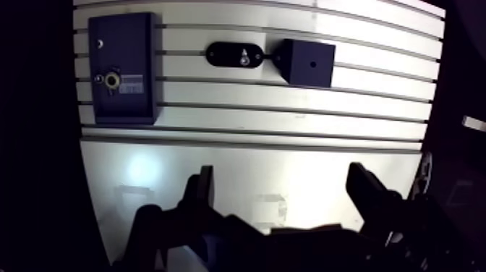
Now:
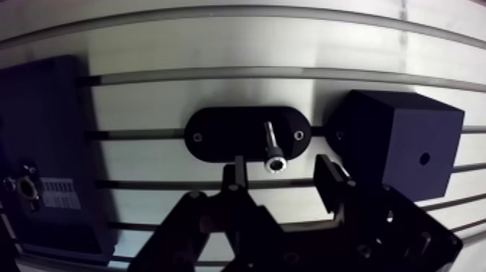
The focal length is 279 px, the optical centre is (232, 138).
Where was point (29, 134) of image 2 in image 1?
[119, 51]
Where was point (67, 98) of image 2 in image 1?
[152, 31]
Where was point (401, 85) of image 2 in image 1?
[312, 37]
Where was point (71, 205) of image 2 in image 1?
[138, 91]
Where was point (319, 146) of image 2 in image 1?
[268, 64]
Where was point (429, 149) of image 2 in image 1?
[315, 60]
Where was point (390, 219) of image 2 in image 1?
on the gripper
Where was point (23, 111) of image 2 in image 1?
[118, 38]
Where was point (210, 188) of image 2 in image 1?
[214, 82]
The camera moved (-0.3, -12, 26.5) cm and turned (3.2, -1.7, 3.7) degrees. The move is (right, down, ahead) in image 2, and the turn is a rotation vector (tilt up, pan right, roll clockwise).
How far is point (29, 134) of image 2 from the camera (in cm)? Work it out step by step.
Match in image 1: (119, 51)
Lens distortion: too large to triangulate
Depth by eye: about 22.3 cm
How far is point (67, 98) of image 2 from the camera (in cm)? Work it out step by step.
Match in image 1: (152, 31)
Lens distortion: too large to triangulate
Depth by eye: about 19.7 cm
